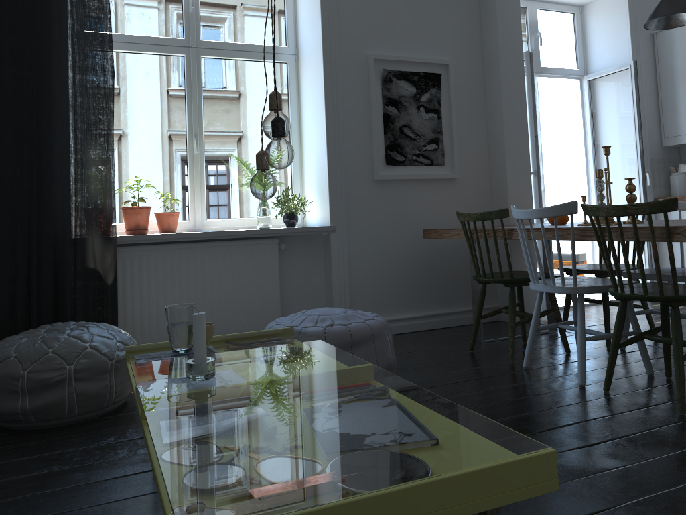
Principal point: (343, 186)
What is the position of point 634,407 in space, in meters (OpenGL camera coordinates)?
(1.17, -0.88, -2.36)

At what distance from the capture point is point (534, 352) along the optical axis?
3.37m

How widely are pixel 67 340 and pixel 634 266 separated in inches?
123

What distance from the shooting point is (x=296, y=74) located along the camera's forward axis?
447 cm

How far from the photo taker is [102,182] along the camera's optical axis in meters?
3.30

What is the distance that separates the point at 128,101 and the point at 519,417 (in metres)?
3.10

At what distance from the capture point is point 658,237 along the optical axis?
2347 mm

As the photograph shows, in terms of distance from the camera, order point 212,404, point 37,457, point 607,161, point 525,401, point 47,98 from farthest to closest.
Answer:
1. point 212,404
2. point 47,98
3. point 607,161
4. point 525,401
5. point 37,457

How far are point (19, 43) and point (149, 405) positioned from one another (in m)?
6.56

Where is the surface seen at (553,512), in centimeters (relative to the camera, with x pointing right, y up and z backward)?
(56, -86, -156)

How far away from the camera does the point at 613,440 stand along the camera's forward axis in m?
2.05

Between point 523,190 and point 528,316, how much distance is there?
1.32m

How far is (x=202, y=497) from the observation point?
896cm

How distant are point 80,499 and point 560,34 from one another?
50.4ft

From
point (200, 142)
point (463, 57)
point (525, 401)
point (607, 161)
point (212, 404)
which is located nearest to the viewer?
point (525, 401)

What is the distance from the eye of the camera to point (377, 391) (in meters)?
7.69

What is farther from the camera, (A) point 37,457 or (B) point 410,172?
(B) point 410,172

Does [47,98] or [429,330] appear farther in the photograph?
[429,330]

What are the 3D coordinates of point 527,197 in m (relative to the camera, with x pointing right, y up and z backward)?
(1.37, -0.08, -4.39)

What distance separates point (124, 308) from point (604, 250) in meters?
2.61

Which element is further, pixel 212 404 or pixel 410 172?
pixel 212 404

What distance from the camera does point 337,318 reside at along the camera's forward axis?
2.57m

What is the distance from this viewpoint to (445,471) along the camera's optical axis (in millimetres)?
8232
